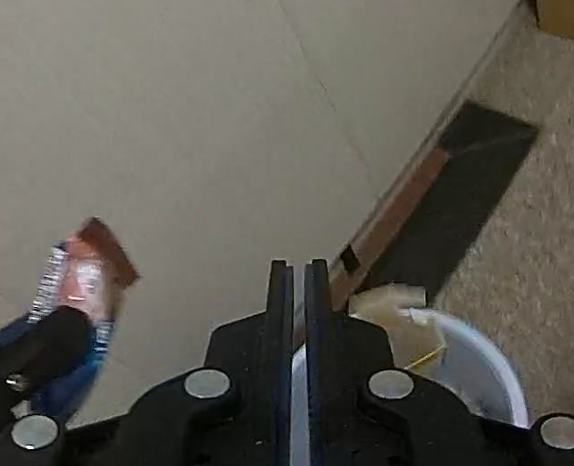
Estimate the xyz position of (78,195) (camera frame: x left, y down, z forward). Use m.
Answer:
(0.176, -0.027, 0.444)

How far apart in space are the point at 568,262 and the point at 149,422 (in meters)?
0.77

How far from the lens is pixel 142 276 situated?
1.773ft

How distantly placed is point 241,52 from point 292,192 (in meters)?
0.20

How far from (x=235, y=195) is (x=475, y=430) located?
52.2 centimetres

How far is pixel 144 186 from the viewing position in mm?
490

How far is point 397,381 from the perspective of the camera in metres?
0.08

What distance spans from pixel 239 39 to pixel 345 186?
0.956ft

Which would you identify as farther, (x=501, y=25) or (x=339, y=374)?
(x=501, y=25)

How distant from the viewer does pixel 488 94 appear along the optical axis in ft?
2.97

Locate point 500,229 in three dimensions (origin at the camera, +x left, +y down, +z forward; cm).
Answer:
(-31.8, 0.3, 78.5)

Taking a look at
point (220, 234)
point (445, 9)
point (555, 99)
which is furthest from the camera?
point (555, 99)

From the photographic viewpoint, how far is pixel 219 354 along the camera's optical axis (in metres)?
0.10

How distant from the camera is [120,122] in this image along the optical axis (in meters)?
0.44

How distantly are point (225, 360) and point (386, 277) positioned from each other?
75.3cm

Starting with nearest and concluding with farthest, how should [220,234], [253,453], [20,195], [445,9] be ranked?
[253,453], [20,195], [220,234], [445,9]

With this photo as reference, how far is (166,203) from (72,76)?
0.17 meters

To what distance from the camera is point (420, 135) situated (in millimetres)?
811

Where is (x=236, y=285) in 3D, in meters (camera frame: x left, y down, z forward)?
(0.060, 0.063, 0.657)

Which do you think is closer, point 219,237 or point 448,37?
point 219,237

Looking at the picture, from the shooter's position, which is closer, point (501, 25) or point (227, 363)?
point (227, 363)

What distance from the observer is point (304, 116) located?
605 mm

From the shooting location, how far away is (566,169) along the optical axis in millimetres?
781
